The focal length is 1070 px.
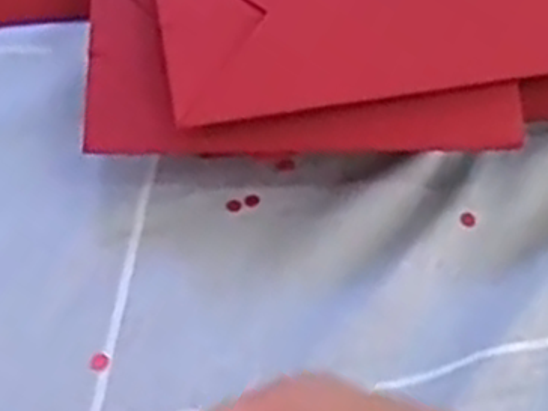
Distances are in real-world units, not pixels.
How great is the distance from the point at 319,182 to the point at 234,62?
5.6cm

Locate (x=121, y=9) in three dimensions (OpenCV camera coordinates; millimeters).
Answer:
(-50, -64, 349)

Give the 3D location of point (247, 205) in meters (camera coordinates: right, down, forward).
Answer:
(-0.009, 0.000, 0.358)

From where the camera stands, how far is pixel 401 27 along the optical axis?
0.35m

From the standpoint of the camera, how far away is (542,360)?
0.33 m

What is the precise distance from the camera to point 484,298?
1.117 feet

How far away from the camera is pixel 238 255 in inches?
13.68

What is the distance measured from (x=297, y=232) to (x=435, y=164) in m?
0.06

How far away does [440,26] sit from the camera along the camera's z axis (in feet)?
1.14

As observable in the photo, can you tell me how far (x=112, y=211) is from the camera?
0.35 metres

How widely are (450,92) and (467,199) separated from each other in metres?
0.04

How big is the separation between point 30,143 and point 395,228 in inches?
4.98

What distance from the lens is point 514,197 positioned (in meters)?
0.36

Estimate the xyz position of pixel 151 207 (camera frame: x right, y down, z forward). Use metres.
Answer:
(-0.041, 0.000, 0.355)

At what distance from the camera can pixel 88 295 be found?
1.105ft

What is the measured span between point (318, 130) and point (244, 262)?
0.05 metres

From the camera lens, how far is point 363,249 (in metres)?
0.35

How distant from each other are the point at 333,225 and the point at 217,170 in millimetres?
44
